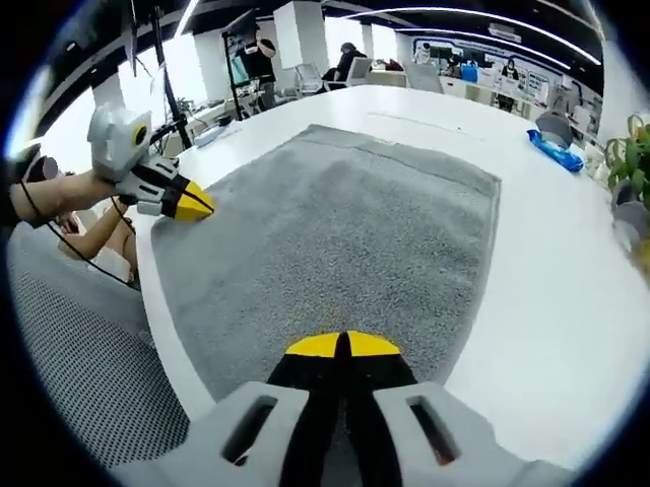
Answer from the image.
extra camera distance the spot at pixel 381,73 compared to the spot at pixel 243,332 - 216.5 cm
further back: the spot at pixel 440,358 or the spot at pixel 194,303 - the spot at pixel 194,303
the spot at pixel 189,237 compared to the spot at pixel 317,361, nearer - the spot at pixel 317,361
the spot at pixel 428,134 range from camera - 34.1 cm
3D distance between the spot at pixel 440,358 and the spot at pixel 317,361 - 7.6 cm
Euclidean distance the spot at pixel 189,237 to the spot at pixel 243,332 - 14.7 cm
